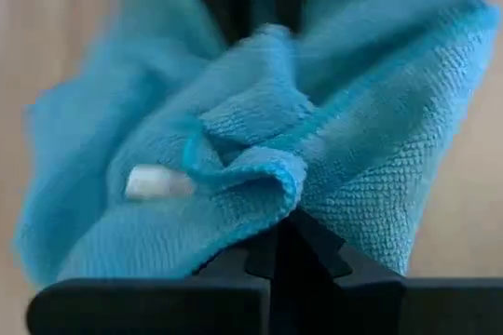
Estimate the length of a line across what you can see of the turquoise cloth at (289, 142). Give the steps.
Real span ≈ 19.1 cm
Edge pixels: (30, 142), (450, 142)
Span in pixels = 450 − 30 = 420 px
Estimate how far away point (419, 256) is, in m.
0.108
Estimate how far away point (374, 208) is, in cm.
10.7
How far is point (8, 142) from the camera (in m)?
0.171
